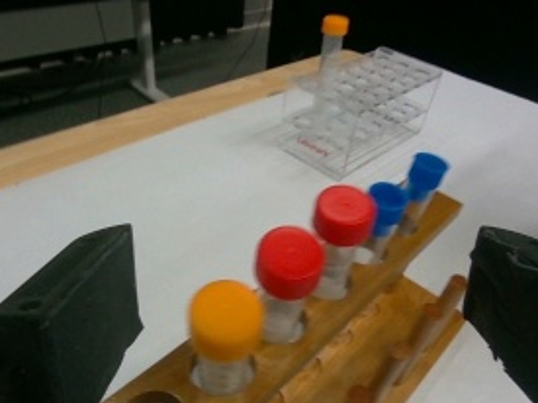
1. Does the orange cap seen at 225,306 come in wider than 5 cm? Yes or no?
No.
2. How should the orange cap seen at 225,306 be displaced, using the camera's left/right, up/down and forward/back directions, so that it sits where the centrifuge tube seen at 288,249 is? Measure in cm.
Right 1.8 cm, up 1.5 cm and forward 1.1 cm.
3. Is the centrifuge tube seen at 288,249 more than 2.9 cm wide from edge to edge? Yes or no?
No.
